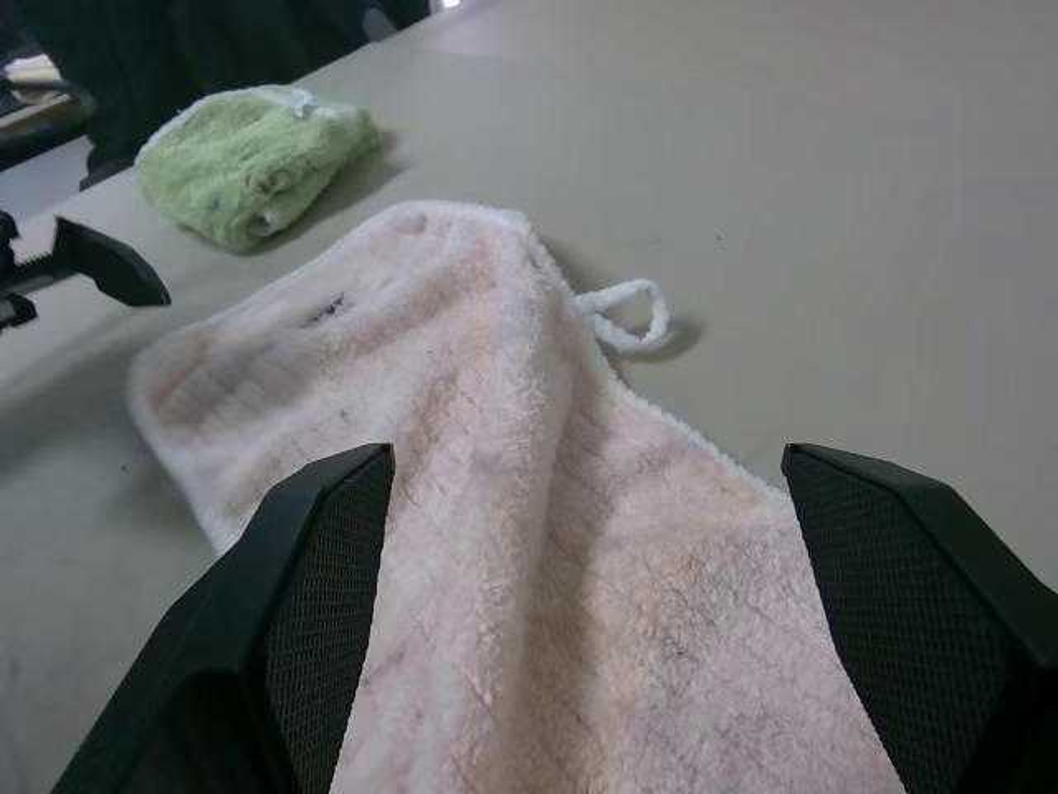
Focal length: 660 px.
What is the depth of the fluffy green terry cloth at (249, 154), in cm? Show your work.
True size ≈ 12.9 cm
Endpoints: (176, 219), (314, 97)
Apparent size = sqrt((314 - 176)^2 + (219 - 97)^2) = 184 px
Distance = focal length * true size / apparent size = 660 * 12.9 / 184 = 46.3 cm
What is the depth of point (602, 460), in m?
0.244
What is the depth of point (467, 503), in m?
0.212
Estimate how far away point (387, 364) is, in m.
0.307
